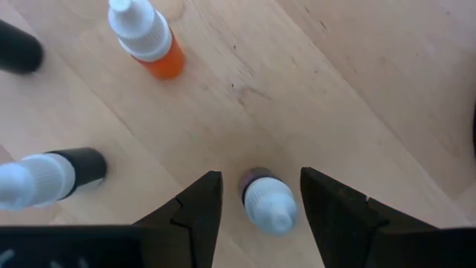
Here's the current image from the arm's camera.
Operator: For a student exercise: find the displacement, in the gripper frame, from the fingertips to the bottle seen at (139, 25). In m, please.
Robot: Along the gripper's own axes, the bottle seen at (139, 25) is offset from the fingertips by 0.04 m to the left, 0.06 m up and 0.02 m back.
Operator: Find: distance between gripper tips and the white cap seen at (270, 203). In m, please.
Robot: The straight-line distance between the gripper tips and the white cap seen at (270, 203) is 0.03 m.
